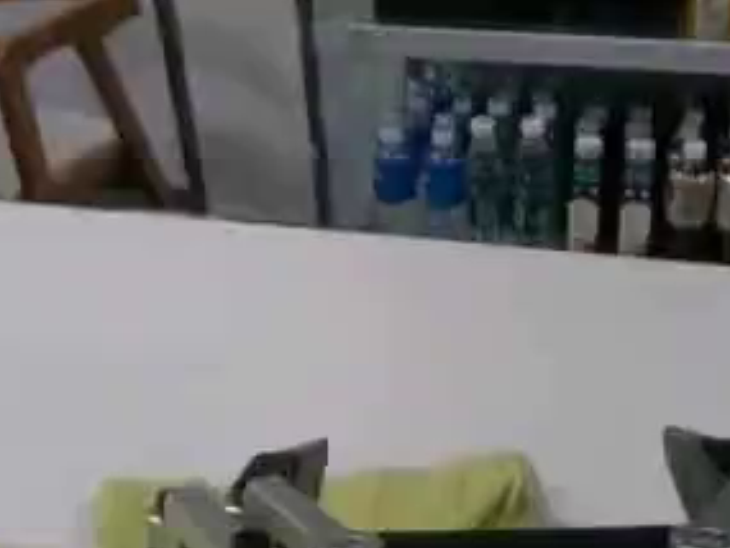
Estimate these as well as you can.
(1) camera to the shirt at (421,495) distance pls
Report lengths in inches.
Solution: Somewhere near 11.9 in.
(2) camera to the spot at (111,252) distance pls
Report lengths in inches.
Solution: Somewhere near 19.5 in.
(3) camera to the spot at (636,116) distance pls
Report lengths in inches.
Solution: Somewhere near 48.6 in.
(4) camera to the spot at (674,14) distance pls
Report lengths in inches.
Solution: Somewhere near 42.3 in.
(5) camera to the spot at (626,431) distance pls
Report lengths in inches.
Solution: Somewhere near 12.6 in.
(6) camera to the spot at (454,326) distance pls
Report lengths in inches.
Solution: Somewhere near 15.6 in.
